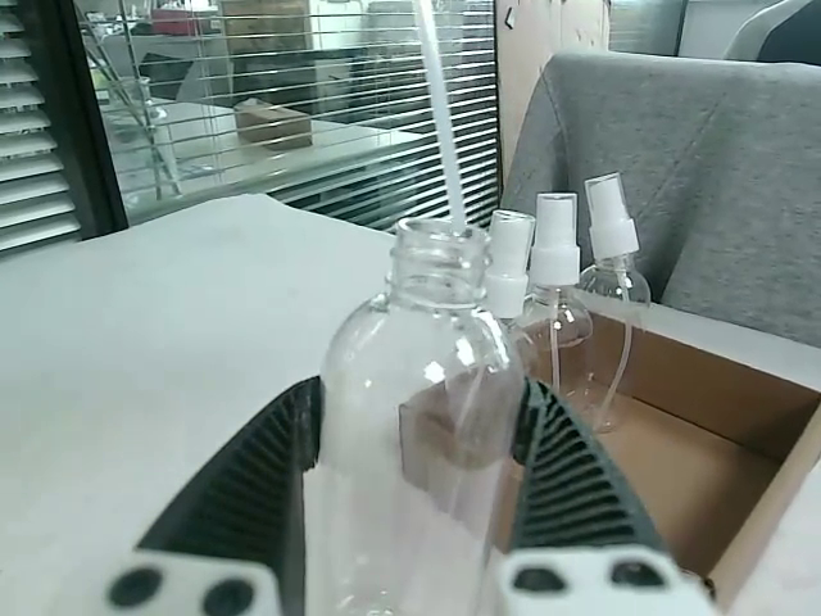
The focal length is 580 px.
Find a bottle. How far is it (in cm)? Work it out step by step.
Location: (423, 377)
Edges: (324, 414), (515, 425)
Span in pixels = √((515 − 324)² + (425 − 414)²) = 191 px
Physical span ≈ 4.1 cm
Depth = focal length × physical span / span in pixels = 580 × 4.1 / 191 = 12.5 cm
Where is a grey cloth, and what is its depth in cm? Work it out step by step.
Location: (711, 141)
Edges: (660, 300), (674, 58)
Span in pixels = √((674 − 660)² + (300 − 58)²) = 242 px
Physical span ≈ 19.5 cm
Depth = focal length × physical span / span in pixels = 580 × 19.5 / 242 = 46.7 cm
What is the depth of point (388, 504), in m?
0.125
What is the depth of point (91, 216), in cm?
64.4
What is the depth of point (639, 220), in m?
0.497
